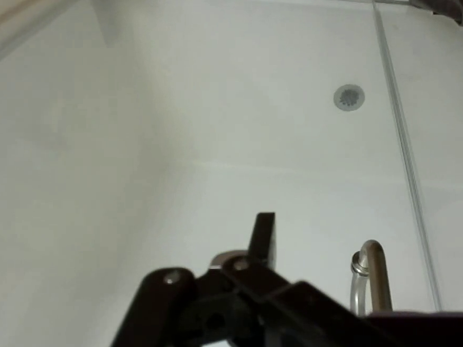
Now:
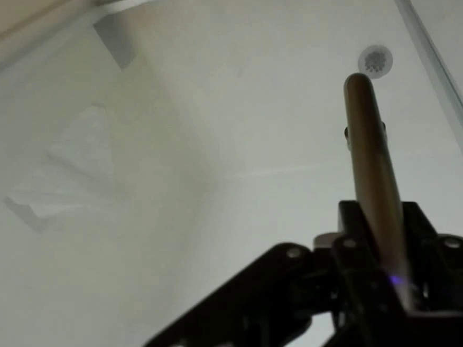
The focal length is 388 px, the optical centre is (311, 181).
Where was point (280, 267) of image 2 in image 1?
on the gripper
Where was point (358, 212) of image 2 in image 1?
on the gripper
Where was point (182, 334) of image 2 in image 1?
on the gripper
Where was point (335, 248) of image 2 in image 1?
on the gripper
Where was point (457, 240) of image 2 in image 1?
on the gripper
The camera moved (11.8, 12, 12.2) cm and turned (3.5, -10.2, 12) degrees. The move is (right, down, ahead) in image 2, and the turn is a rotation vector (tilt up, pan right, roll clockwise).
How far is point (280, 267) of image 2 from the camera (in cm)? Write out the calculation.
Same point in image 1: it moves with the camera, so can't triangulate
Depth ≈ 11.4 cm
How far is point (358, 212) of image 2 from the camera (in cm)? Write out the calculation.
Same point in image 1: it moves with the camera, so can't triangulate
Depth ≈ 15.5 cm
